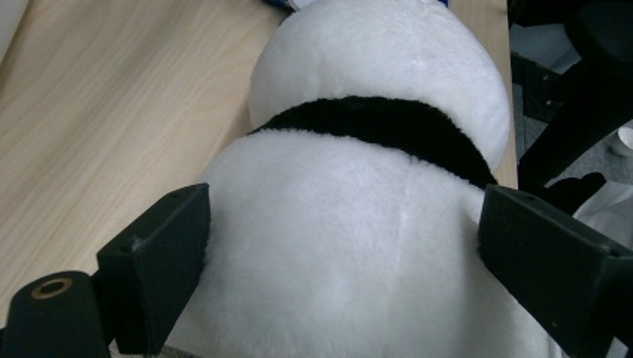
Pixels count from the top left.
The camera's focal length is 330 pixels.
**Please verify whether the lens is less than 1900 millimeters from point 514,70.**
Yes

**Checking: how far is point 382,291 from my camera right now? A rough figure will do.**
Depth: 76 millimeters.

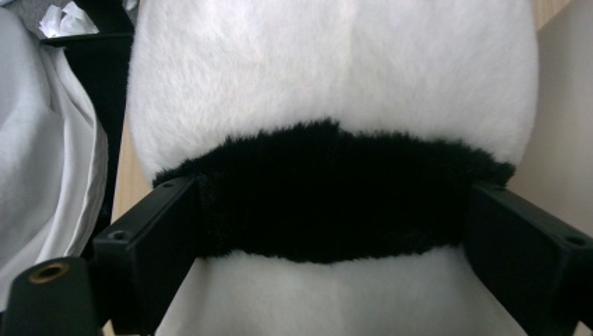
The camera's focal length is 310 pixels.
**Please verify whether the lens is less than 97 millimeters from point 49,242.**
No

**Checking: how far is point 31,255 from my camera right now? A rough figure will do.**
Depth: 237 millimeters.

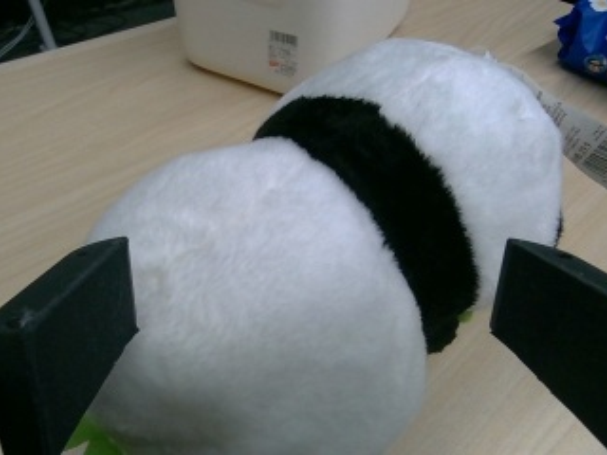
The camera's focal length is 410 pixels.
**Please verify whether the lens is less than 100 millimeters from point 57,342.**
Yes

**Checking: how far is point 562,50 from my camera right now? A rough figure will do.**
Depth: 449 millimeters.

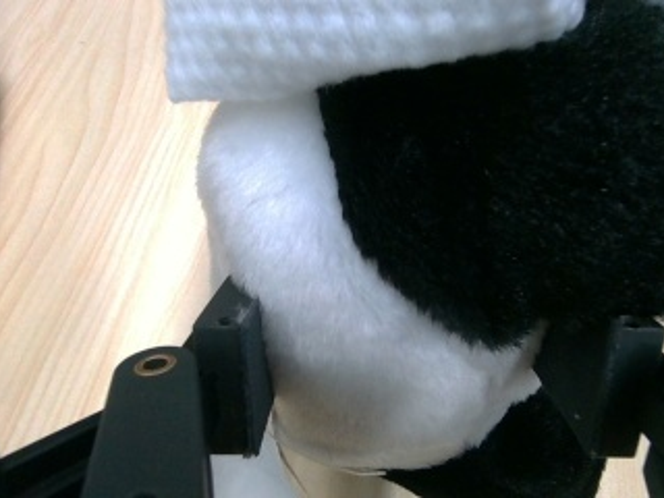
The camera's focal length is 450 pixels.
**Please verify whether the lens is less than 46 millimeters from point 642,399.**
No

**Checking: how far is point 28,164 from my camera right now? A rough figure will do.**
Depth: 282 millimeters.

